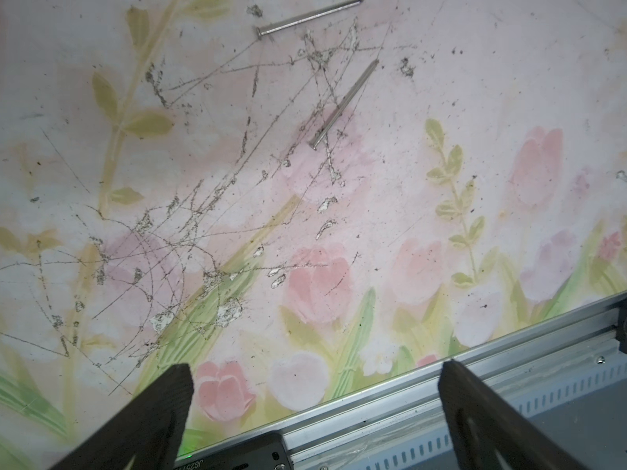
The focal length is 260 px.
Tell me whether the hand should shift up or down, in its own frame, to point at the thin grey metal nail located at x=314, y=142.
Up.
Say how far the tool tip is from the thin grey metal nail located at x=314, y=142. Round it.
15 centimeters.
